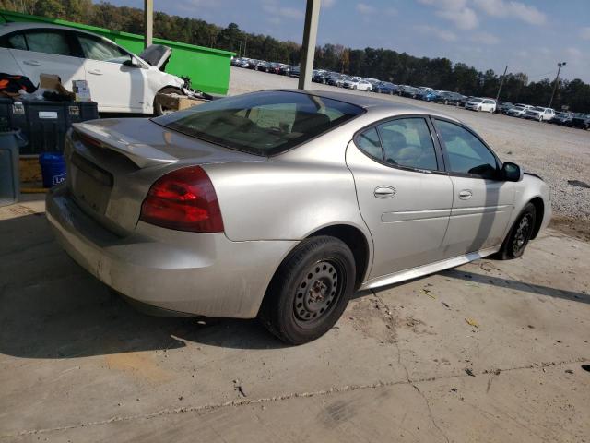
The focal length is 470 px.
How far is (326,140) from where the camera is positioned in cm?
290

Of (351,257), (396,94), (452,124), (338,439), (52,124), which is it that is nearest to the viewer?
(338,439)

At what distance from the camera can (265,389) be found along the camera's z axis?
258cm

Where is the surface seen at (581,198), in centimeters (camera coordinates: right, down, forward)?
(547, -43, 905)

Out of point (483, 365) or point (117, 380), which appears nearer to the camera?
point (117, 380)

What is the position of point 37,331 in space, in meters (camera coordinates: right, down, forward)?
(-1.51, 0.65, 2.78)

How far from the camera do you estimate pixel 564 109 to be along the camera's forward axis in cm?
6944

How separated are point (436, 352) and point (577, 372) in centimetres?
98

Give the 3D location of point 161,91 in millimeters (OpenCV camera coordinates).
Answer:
(-2514, -2445, 8938)

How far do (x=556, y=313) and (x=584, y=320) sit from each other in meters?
0.22

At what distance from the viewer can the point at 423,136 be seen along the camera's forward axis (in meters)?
3.63

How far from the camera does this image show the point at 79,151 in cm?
283

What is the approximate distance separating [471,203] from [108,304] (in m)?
2.88

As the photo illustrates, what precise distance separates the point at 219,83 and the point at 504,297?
43.3 ft

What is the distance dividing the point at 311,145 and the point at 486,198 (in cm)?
200

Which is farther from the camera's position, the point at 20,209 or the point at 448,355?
the point at 20,209

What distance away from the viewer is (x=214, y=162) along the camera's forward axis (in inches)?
96.2

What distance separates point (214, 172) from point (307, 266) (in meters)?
0.78

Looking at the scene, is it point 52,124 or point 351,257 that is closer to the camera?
point 351,257

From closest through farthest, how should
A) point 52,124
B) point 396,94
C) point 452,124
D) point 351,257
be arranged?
point 351,257 < point 452,124 < point 52,124 < point 396,94

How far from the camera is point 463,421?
2.56 meters

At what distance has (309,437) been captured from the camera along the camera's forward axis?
2279 millimetres

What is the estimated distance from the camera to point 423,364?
3.03 meters
